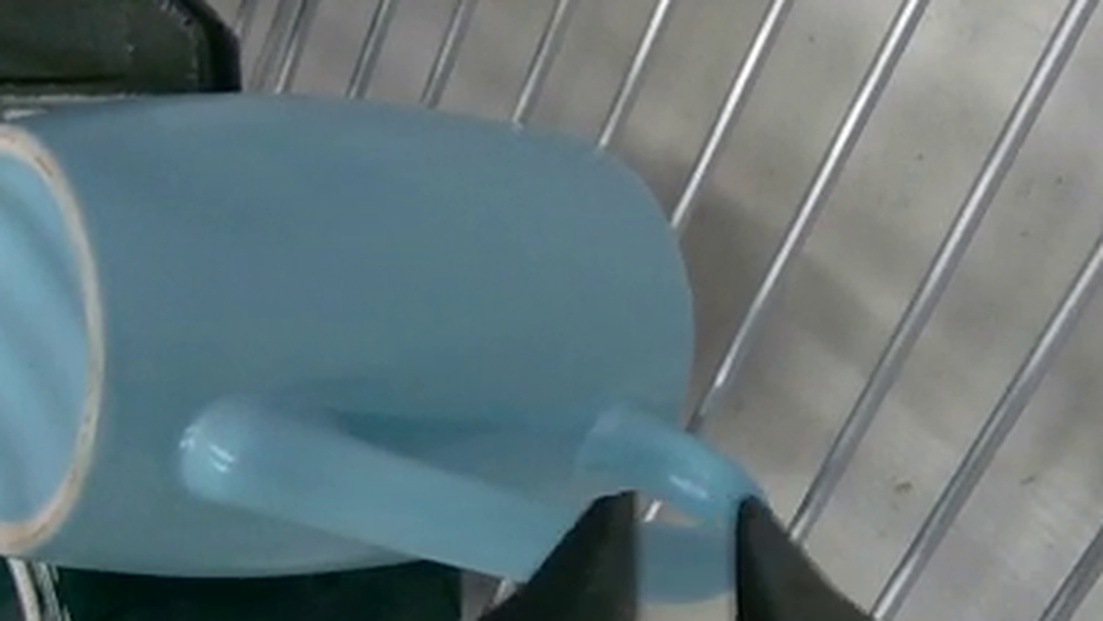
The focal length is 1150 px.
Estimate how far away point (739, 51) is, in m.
0.258
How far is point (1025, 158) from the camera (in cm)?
22.4
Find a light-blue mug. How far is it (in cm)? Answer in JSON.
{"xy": [223, 333], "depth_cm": 14.3}
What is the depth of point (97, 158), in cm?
14.4
